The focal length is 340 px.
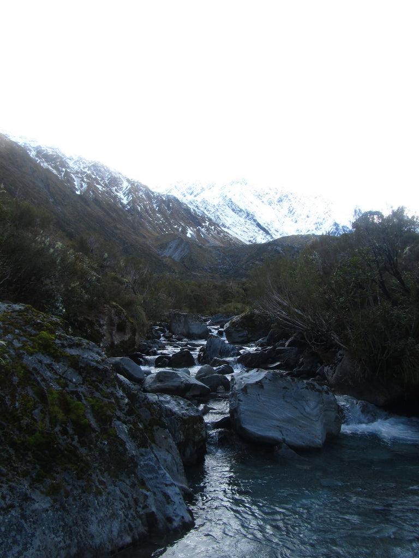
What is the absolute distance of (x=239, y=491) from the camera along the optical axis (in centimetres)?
712

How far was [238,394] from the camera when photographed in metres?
10.2

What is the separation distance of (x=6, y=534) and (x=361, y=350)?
12.4 metres

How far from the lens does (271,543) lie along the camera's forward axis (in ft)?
17.9

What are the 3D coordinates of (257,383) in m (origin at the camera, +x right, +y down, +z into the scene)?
(1.47, 3.18, 10.48)

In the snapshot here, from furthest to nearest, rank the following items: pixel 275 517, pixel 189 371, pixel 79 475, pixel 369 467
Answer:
pixel 189 371, pixel 369 467, pixel 275 517, pixel 79 475

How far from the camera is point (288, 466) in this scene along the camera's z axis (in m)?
8.29

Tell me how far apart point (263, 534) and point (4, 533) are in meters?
3.99

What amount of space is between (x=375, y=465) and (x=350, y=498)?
2.16 metres

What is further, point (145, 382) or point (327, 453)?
point (145, 382)

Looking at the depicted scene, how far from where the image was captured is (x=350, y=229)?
20.4 meters

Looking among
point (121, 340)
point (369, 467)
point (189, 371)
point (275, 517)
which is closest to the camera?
point (275, 517)

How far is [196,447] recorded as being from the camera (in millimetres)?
8438

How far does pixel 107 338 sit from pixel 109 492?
52.1 feet

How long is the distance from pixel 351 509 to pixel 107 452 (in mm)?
4669

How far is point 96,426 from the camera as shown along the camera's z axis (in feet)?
17.2

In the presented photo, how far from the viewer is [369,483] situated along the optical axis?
7.46 metres

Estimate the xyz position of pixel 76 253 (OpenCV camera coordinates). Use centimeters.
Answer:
(-999, -194, 2578)

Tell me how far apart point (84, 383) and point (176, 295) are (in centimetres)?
4929

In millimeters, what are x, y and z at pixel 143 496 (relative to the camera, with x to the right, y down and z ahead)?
(-967, 3199, 5066)

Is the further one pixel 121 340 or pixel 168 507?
pixel 121 340

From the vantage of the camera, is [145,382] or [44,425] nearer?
[44,425]

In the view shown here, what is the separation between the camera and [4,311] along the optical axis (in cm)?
634
